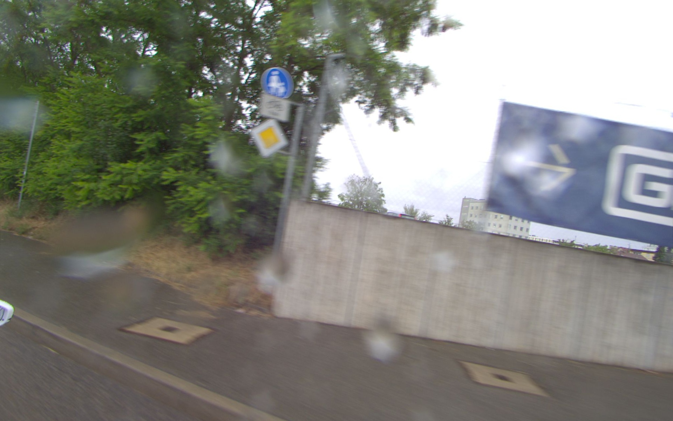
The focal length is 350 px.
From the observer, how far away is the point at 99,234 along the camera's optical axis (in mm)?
8311

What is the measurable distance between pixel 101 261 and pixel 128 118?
342 centimetres

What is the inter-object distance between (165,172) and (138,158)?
155 centimetres

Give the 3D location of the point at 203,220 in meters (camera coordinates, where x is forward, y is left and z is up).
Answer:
(6.58, 2.56, -0.01)

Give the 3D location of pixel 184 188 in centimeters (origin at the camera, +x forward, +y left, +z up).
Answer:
(635, 282, 56)

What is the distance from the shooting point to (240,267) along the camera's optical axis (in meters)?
6.18

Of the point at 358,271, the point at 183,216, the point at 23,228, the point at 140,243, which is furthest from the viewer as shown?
the point at 23,228

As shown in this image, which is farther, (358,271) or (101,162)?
(101,162)

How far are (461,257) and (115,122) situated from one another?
9.09 metres

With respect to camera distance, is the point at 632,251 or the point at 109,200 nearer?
the point at 632,251

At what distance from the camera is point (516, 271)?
4.55 meters

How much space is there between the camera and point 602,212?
4662 millimetres

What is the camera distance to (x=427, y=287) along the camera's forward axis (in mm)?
4515

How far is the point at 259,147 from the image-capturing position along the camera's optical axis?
15.7 ft

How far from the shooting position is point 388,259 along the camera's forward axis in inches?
179

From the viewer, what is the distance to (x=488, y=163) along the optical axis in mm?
4646

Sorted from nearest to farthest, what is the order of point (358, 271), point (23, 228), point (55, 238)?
point (358, 271) → point (55, 238) → point (23, 228)

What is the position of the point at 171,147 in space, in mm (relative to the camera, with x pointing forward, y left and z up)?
(8713, 4205, 1757)

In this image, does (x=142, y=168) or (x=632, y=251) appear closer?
(x=632, y=251)

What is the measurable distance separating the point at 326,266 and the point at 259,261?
1.31 meters

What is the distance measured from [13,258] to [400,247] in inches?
264

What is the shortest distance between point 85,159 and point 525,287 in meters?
9.77

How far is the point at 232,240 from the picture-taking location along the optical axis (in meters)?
6.35
